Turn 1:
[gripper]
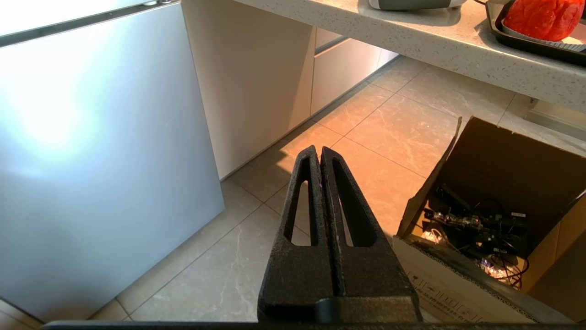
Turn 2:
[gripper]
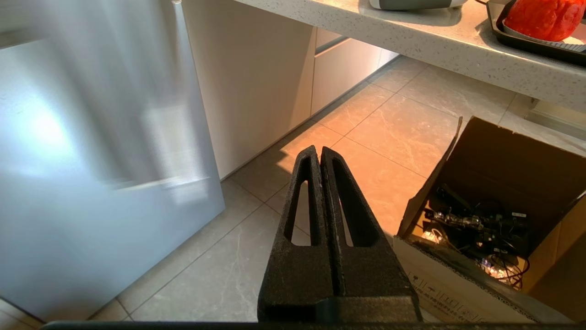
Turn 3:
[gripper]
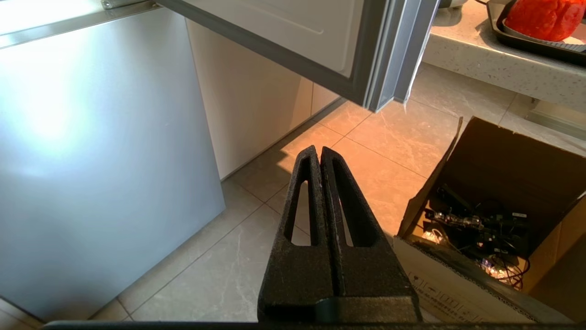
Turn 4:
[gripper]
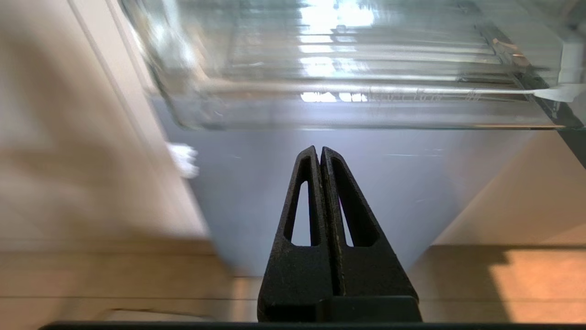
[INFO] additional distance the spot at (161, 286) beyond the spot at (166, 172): 0.32 m
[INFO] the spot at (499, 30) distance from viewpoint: 0.40 m
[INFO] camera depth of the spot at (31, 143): 0.60 m
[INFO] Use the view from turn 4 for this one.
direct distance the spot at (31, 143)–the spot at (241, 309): 0.73 m
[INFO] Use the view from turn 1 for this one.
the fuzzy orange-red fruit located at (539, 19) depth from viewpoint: 0.36 m
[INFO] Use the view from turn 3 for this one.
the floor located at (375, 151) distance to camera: 1.43 m
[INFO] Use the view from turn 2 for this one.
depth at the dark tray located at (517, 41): 0.37 m
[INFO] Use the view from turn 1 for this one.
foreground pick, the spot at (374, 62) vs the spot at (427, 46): the spot at (427, 46)
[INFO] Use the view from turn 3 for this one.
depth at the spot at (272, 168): 1.35 m
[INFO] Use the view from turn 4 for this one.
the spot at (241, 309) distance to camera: 0.95 m
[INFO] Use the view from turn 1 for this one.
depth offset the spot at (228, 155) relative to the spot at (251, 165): -0.20 m
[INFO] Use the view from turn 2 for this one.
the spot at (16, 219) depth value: 0.60 m
